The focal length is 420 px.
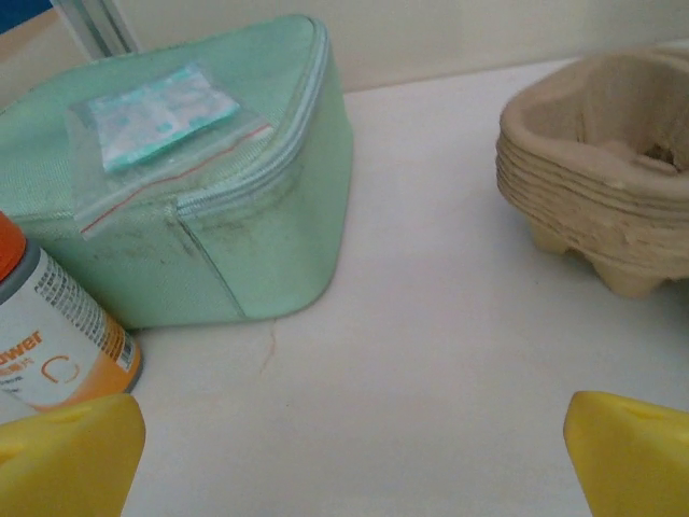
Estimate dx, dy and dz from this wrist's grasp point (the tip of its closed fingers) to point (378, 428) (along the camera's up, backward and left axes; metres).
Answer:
(-0.038, -0.088, -0.013)

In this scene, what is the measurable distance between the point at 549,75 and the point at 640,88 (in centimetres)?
4.3

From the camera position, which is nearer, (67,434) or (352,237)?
(67,434)

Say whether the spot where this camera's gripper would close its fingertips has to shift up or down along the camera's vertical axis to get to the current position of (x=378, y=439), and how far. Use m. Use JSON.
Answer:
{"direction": "down", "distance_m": 0.042}

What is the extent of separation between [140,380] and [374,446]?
5.24 inches

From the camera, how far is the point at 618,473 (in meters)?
0.08

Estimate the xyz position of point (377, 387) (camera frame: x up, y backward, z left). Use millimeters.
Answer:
(-60, -195, -15)

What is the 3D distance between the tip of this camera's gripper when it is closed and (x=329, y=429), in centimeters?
10.1

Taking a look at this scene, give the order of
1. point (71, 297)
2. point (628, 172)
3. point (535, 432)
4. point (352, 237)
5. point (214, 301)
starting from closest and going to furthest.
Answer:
1. point (628, 172)
2. point (535, 432)
3. point (71, 297)
4. point (214, 301)
5. point (352, 237)

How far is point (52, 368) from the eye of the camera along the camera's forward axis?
184mm

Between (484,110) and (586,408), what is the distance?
12.16 inches

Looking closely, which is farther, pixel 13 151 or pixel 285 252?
pixel 13 151

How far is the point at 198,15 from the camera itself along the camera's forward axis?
1.402 ft

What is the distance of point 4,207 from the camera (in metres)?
0.20

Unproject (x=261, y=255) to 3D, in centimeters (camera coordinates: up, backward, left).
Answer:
(0.1, -20.5, 4.1)

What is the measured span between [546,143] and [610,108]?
7.1cm

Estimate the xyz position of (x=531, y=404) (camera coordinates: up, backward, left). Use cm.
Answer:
(-6.1, -17.5, -7.7)

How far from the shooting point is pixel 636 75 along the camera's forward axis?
0.662 ft

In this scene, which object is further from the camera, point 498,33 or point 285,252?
point 498,33

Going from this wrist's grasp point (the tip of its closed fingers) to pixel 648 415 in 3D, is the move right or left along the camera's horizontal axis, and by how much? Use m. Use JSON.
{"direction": "right", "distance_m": 0.055}

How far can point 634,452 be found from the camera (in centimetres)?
7.2

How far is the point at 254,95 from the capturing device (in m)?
0.23

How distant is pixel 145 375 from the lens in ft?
0.75

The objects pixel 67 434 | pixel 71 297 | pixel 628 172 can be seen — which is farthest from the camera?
pixel 71 297

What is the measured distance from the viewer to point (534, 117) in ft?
0.63

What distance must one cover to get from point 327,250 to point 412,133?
160 millimetres

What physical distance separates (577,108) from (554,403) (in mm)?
137
